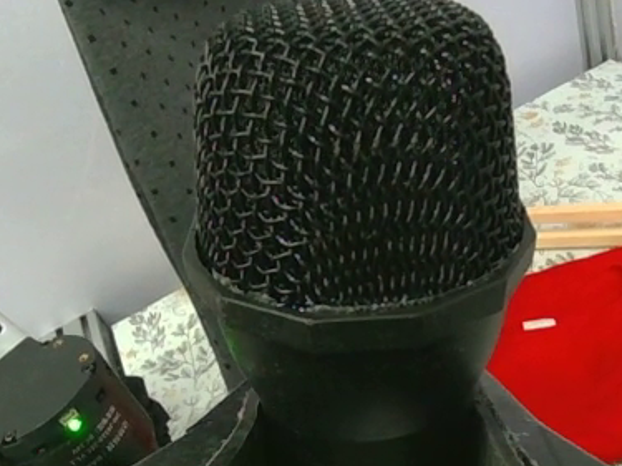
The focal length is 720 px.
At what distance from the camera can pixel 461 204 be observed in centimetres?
9.0

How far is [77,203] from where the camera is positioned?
79.1 centimetres

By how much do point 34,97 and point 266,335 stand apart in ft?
2.31

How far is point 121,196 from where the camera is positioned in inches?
31.70

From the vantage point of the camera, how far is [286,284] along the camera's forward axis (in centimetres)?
9.0

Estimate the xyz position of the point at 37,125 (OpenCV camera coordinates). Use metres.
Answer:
(-0.268, -0.105, 0.745)

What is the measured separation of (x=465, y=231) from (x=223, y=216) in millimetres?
31

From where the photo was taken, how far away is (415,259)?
0.293 feet

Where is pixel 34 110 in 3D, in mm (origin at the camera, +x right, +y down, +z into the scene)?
(-268, -118, 737)

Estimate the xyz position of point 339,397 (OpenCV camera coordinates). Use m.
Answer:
(0.004, 0.023, 0.097)

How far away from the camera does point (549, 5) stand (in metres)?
0.91

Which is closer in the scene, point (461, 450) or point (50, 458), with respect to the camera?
point (461, 450)

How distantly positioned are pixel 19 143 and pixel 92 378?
53.3cm

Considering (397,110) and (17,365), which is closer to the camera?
(397,110)

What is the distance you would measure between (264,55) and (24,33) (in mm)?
689

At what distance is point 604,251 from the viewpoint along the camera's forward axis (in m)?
0.62

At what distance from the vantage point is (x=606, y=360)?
494 mm

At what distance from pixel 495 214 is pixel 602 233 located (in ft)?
1.89

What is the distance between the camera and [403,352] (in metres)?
0.09

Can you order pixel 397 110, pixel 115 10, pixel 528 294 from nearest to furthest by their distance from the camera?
pixel 397 110, pixel 115 10, pixel 528 294

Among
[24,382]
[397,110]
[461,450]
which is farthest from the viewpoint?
[24,382]

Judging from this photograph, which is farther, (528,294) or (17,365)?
(528,294)

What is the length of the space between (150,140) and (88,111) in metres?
0.32
